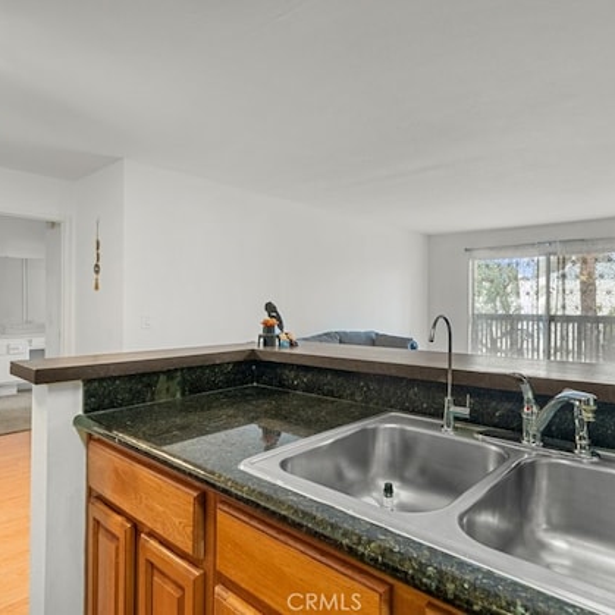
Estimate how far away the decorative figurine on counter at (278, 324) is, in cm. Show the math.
Edges: (265, 302), (293, 347)
Actual span ≈ 24.7 cm
Span in pixels = √((293 − 265)² + (347 − 302)²) = 53 px
Focal length ≈ 440 px
Depth = focal length × actual span / span in pixels = 440 × 24.7 / 53 = 205.1 cm
